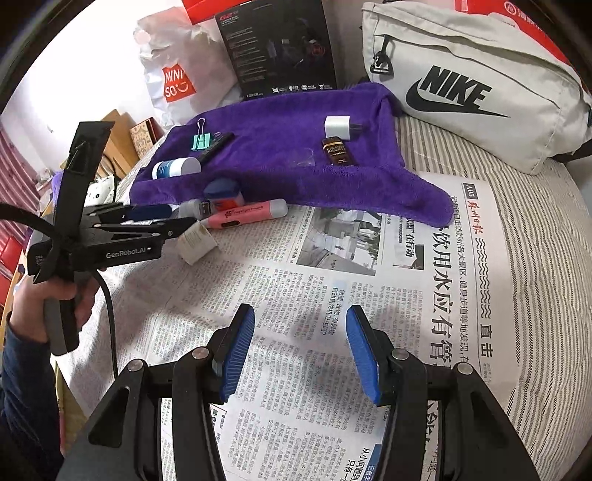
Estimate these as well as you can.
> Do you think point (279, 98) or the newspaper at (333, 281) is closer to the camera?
Looks like the newspaper at (333, 281).
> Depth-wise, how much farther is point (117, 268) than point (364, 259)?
It's 5.5 cm deeper.
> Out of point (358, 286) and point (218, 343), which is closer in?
Should be point (218, 343).
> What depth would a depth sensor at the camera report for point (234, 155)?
About 27.8 cm.
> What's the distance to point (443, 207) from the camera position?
The camera is 15.4 cm from point (443, 207).
